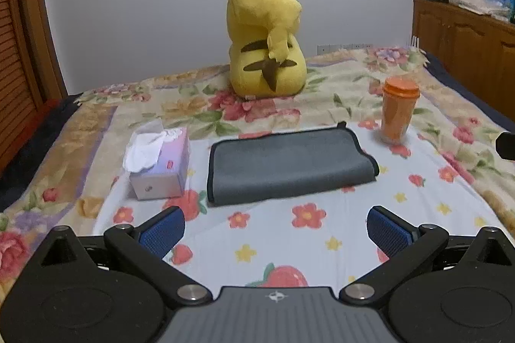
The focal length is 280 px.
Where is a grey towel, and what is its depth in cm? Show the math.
Pixel: (288, 167)
Opposite edges: (207, 176), (365, 152)
Size in pixels = √((365 − 207)² + (176 − 152)²) = 160 px
Actual size ≈ 30.6 cm
Depth = focal length × actual size / size in pixels = 280 × 30.6 / 160 = 53.5 cm
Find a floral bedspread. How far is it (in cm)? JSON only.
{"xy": [446, 206], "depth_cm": 42.6}
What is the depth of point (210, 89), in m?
0.92
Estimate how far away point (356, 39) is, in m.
1.86
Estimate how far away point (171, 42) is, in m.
1.63
